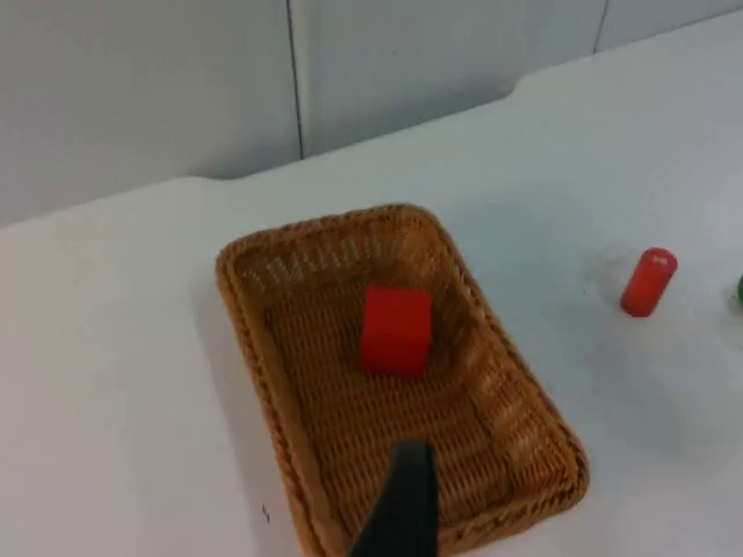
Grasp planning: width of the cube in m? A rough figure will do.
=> 0.05
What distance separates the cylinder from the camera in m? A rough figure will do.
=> 0.59
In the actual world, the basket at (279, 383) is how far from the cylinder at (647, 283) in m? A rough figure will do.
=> 0.31
